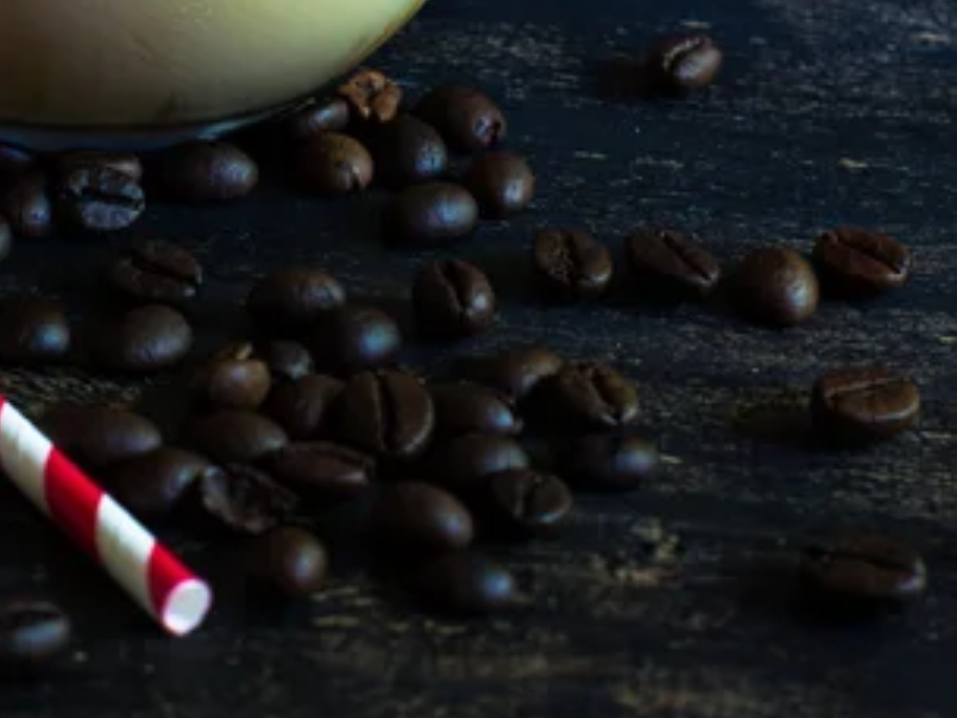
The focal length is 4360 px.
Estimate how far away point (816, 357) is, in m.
0.475
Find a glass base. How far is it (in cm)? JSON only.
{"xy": [92, 130], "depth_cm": 49.2}
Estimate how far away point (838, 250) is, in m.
0.489
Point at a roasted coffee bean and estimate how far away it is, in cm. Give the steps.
Position in the image: (860, 571)
Edges: (801, 568), (923, 574)
Size in pixels = sqrt((923 - 801)^2 + (574 - 568)^2) = 122 px
Real size: about 1.2 cm
Depth = focal length * real size / size in pixels = 4360 * 1.2 / 122 = 42.9 cm
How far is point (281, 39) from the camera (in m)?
0.486
